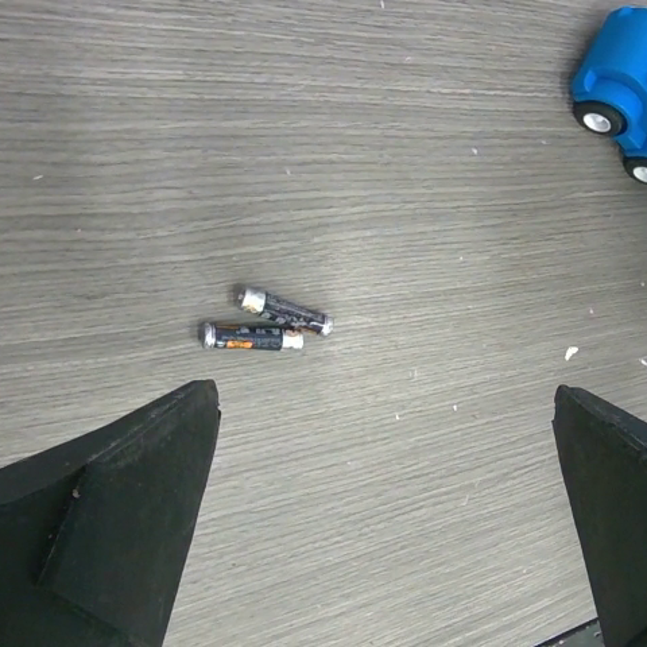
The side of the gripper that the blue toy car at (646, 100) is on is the right.
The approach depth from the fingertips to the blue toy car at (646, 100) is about 19cm.
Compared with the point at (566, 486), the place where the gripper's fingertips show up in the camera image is higher.
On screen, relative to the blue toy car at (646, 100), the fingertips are lower.
